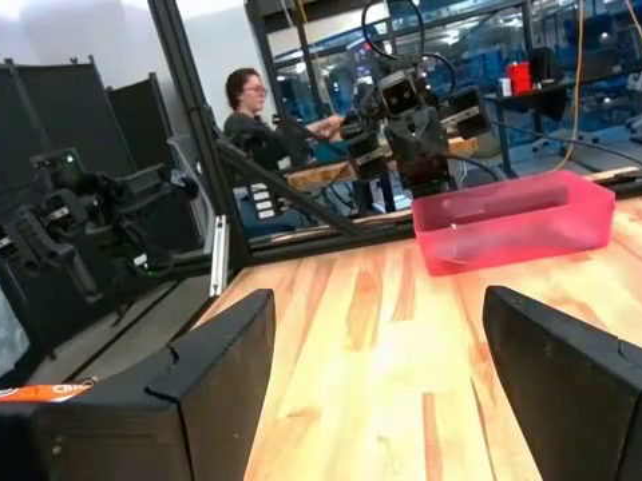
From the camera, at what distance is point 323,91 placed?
4120 mm

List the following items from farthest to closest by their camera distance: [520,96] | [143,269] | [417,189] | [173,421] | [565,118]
1. [565,118]
2. [520,96]
3. [143,269]
4. [417,189]
5. [173,421]

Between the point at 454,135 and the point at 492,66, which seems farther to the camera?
the point at 492,66

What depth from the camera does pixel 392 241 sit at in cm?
76.5

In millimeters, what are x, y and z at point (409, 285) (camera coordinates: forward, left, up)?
(580, -120, -60)

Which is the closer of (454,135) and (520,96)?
(454,135)

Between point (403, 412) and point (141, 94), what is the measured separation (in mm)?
3715

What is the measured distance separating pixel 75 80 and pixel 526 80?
3.633 metres

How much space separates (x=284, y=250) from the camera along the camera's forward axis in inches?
32.51

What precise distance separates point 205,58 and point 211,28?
0.171 m

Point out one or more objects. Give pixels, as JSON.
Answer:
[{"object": "person", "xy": [250, 108]}]

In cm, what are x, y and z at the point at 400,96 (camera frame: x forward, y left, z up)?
(57.3, -10.7, 19.2)

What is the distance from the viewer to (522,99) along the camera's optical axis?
3.685 metres

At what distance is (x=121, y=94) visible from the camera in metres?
3.542

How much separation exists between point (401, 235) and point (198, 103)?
1.357 feet

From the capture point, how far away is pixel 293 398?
0.419 m

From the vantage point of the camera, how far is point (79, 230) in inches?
31.86

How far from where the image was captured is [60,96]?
3201 mm
